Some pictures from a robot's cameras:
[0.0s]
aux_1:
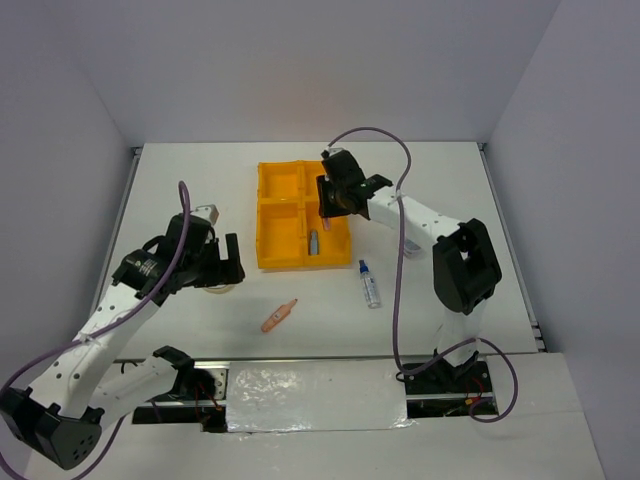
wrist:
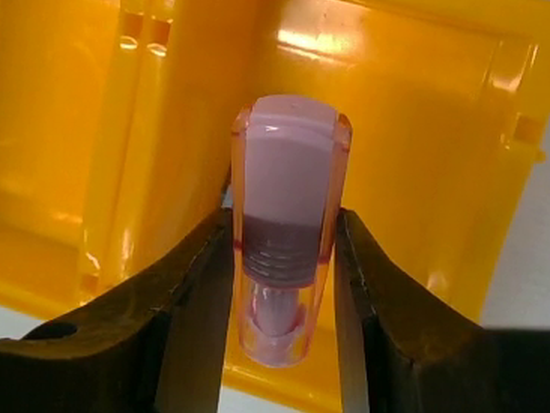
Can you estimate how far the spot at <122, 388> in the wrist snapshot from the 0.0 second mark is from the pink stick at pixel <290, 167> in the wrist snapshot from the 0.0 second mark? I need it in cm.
7.4

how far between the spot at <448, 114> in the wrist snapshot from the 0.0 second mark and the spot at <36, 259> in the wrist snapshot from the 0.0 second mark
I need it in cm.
19.3

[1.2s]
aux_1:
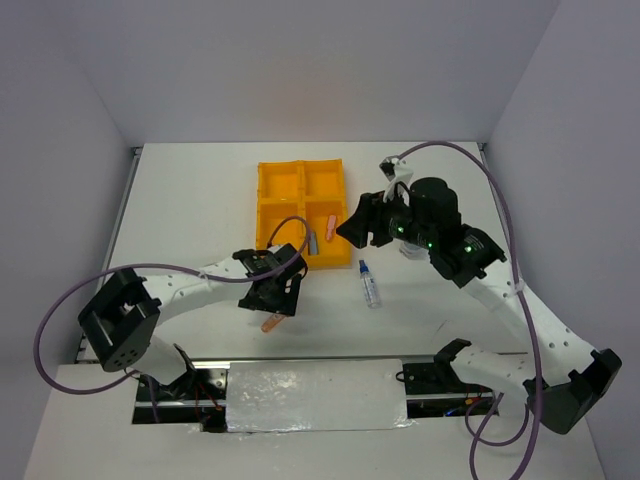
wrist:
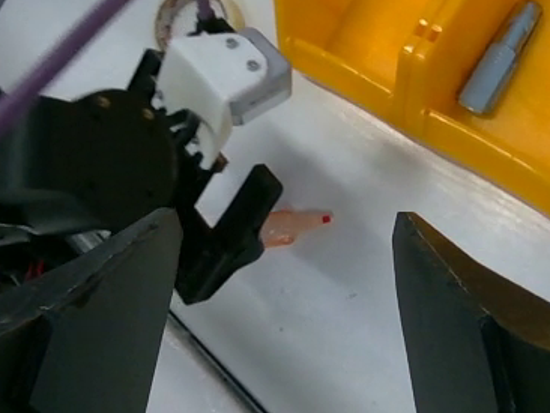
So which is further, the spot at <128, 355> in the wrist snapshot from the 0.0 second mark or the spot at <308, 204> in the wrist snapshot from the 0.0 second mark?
spot at <308, 204> in the wrist snapshot from the 0.0 second mark

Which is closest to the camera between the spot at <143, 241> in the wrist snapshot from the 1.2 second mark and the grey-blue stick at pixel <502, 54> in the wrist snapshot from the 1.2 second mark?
spot at <143, 241> in the wrist snapshot from the 1.2 second mark

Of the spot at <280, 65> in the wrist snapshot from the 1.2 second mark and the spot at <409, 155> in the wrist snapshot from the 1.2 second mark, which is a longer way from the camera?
spot at <409, 155> in the wrist snapshot from the 1.2 second mark

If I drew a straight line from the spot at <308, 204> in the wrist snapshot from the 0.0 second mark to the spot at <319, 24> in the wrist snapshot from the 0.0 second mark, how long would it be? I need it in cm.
12.4

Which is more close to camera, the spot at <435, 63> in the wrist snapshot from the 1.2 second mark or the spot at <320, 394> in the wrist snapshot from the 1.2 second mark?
spot at <435, 63> in the wrist snapshot from the 1.2 second mark

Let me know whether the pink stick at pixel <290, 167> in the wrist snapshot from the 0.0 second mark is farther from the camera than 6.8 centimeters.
yes

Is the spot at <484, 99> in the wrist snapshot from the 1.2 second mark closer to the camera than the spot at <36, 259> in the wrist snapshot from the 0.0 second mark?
no

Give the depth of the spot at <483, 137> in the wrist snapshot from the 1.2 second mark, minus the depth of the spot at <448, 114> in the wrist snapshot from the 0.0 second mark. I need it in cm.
11.8

